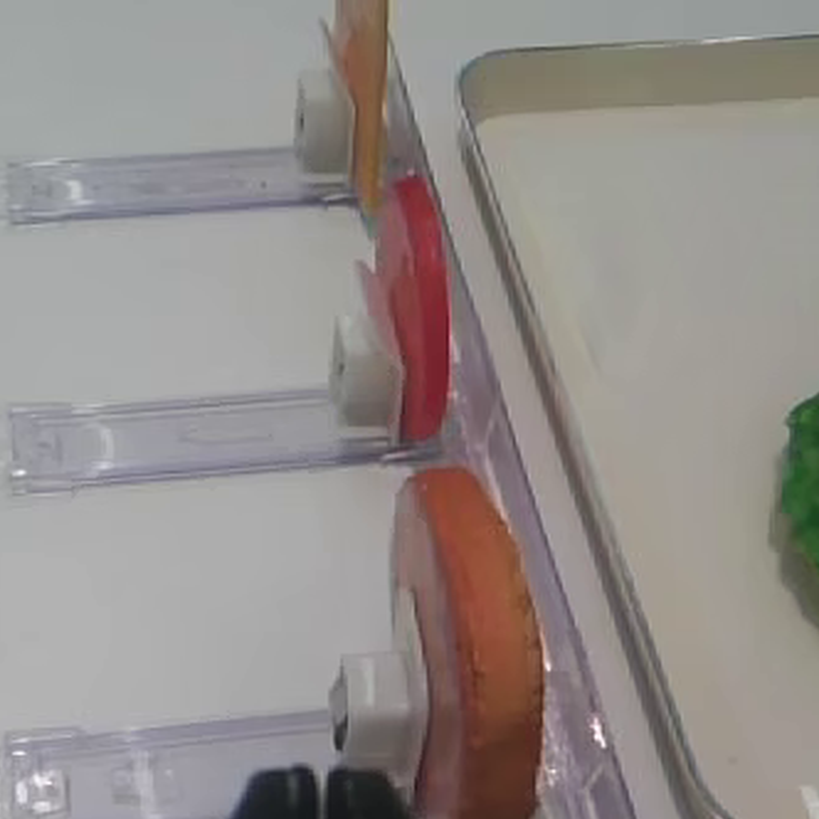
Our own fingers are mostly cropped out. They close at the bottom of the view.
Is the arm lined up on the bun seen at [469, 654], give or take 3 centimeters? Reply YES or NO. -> NO
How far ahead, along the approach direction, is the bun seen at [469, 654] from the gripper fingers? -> 0.129 meters
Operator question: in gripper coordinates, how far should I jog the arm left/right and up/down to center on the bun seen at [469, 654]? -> right: 0.034 meters and down: 0.048 meters
